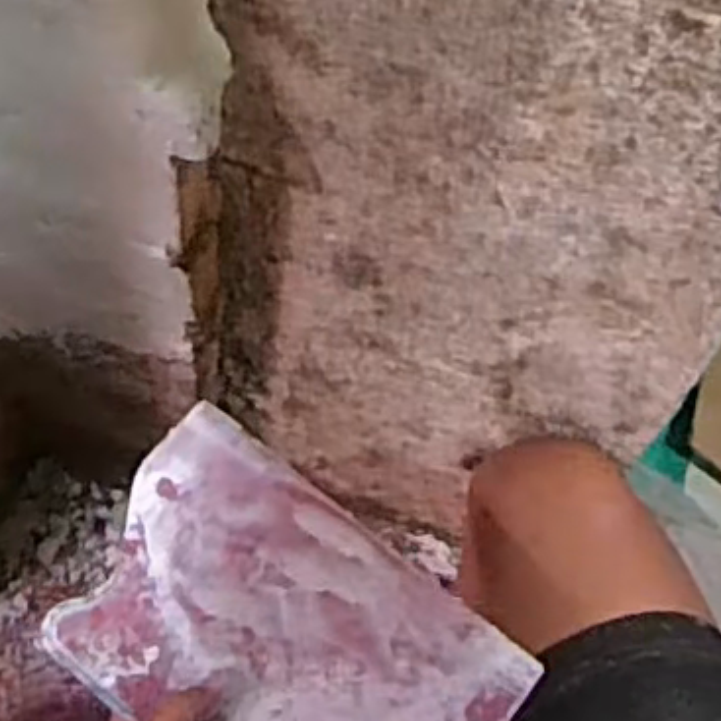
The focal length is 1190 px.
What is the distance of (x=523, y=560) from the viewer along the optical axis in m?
0.720

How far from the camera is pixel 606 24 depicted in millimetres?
483

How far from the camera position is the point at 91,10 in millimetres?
508

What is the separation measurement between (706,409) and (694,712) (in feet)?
1.929

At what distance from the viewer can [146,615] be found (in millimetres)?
564

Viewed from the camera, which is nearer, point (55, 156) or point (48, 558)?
point (55, 156)

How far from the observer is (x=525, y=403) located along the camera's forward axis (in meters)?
0.767

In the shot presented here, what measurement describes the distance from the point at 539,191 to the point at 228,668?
0.901 feet

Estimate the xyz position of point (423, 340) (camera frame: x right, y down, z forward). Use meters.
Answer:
(0.039, -0.012, 0.741)

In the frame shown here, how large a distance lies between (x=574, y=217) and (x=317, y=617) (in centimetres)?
23.3

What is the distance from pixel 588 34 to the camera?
491 mm

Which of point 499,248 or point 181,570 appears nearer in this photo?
point 181,570

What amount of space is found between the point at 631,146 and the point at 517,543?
281 mm

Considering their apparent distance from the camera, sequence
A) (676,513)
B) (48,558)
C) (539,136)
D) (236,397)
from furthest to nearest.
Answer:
(676,513) → (48,558) → (236,397) → (539,136)

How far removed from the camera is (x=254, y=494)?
0.596 meters

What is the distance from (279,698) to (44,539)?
1.613 feet

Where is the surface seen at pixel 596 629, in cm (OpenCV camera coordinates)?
(13.6, 15.6, 69.5)

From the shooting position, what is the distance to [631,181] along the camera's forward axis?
1.828ft

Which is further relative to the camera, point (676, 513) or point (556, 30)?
point (676, 513)

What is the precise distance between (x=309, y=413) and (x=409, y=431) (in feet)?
0.278

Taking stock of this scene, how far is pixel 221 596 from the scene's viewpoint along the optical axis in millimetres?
576

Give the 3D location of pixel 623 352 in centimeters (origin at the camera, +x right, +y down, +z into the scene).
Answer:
(14.9, -0.4, 68.2)

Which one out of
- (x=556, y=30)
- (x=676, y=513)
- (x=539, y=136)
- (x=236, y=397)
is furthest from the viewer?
(x=676, y=513)
